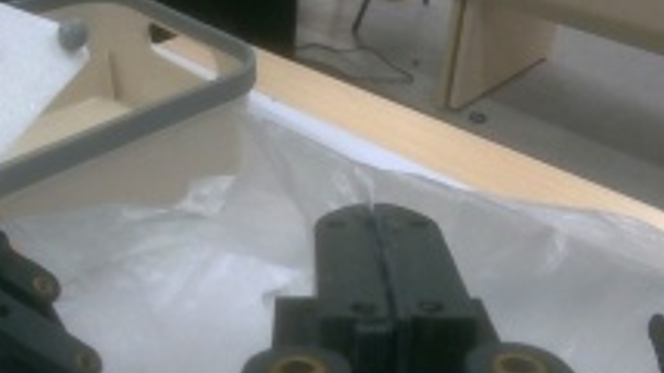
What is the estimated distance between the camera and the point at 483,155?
0.533 m

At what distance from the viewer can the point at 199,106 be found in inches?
15.09

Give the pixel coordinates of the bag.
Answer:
[183, 263]

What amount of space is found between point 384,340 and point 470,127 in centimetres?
186.1

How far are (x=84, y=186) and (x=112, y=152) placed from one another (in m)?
0.023

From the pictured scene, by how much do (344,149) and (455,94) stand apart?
1.507 metres

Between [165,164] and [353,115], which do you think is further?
[353,115]

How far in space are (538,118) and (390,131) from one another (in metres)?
1.527

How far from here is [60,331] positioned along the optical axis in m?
0.162

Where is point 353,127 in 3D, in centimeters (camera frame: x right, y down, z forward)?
(1.8, -4.8, 56.0)

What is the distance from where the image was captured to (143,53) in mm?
496

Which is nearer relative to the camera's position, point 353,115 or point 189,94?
point 189,94

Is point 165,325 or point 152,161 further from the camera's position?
point 152,161

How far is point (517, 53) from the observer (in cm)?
210.4

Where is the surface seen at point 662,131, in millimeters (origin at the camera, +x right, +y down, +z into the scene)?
(946, -157, 1957)

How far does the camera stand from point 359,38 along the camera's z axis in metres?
2.334

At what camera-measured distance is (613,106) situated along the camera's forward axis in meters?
2.064

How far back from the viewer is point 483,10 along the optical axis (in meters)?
1.826
